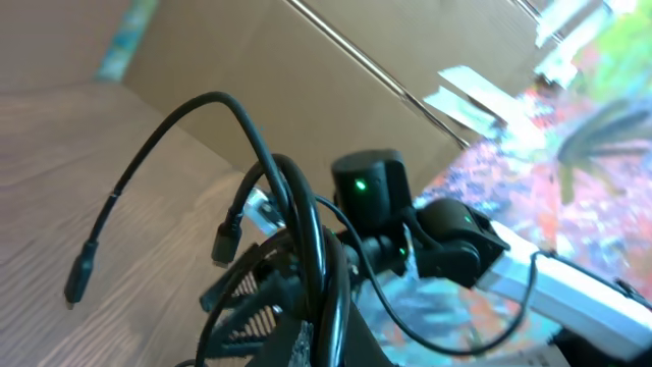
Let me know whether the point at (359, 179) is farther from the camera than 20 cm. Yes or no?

yes

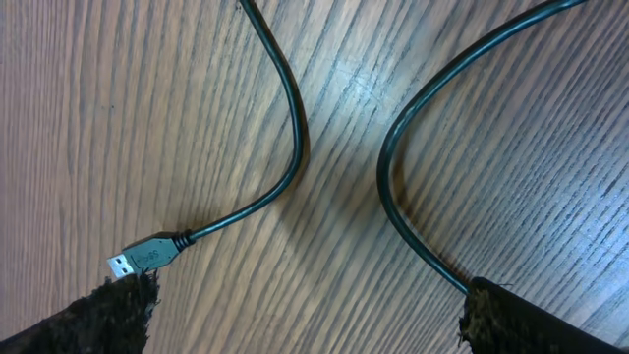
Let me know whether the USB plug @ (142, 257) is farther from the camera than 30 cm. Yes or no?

no

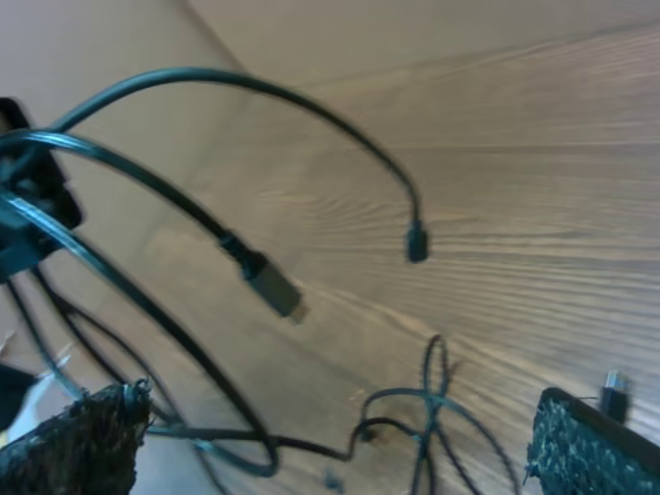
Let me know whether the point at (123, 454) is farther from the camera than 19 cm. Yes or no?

no

